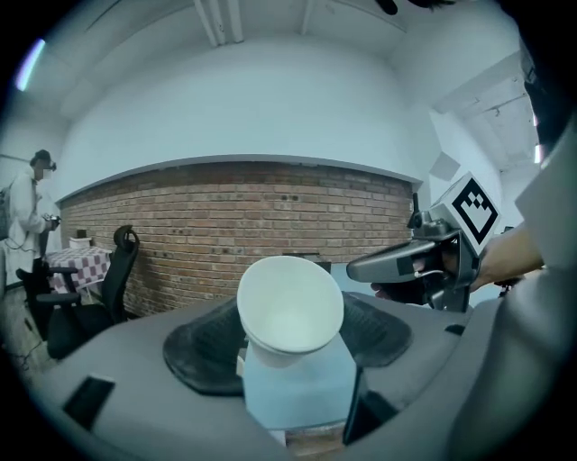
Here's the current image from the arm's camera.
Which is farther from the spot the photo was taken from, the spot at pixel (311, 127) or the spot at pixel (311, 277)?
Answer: the spot at pixel (311, 127)
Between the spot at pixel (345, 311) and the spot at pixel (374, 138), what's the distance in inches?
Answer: about 44.5 in
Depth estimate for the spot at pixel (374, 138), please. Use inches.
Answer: about 30.2 in
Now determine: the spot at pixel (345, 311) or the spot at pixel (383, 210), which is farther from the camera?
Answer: the spot at pixel (383, 210)
